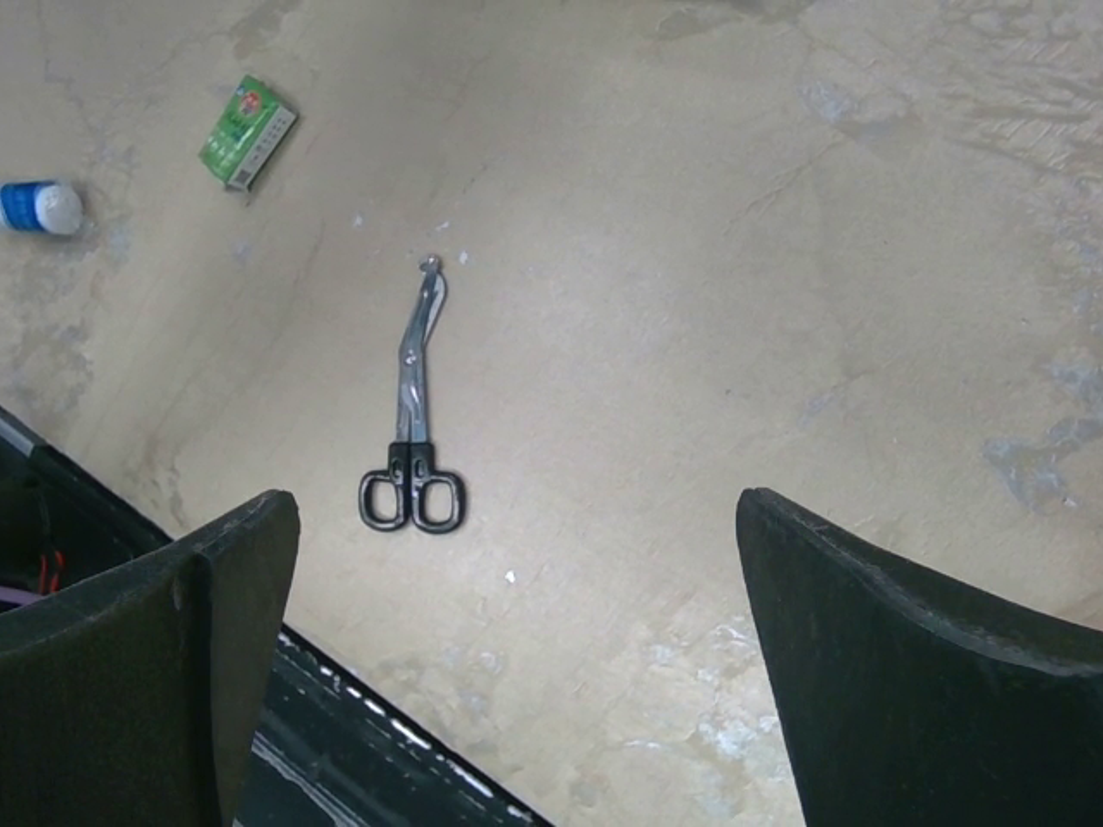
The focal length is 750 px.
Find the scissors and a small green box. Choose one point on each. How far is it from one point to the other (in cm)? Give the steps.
Scissors: at (411, 474), depth ≈ 39.6 cm
Small green box: at (254, 124), depth ≈ 42.2 cm
Offset across the image ≈ 21.8 cm
Depth offset = 42.2 - 39.6 = 2.6 cm
Distance = √(offset across the image² + depth offset²) = √(21.8² + 2.6²) = 22.0 cm
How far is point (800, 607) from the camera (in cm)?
11.7
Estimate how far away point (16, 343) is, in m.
0.531
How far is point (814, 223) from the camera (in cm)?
32.4
